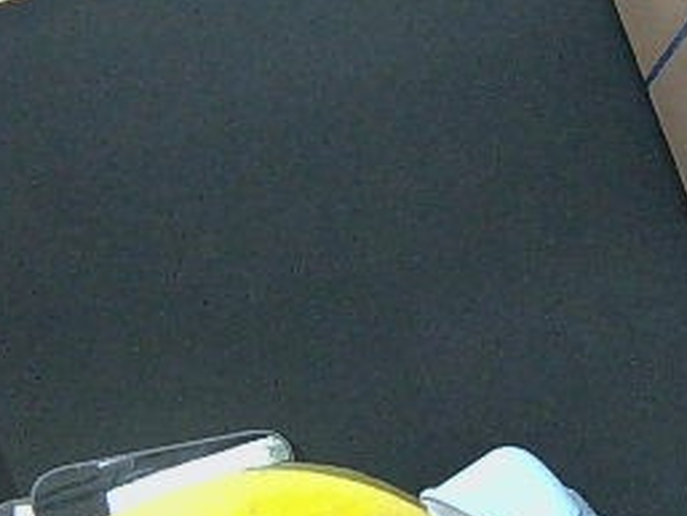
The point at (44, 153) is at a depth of 1.53 m.
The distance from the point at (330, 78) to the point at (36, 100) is 0.34 m.
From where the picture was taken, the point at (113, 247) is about 1.51 m away.
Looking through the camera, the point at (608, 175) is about 1.47 m away.
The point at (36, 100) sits 1.53 m from the camera.
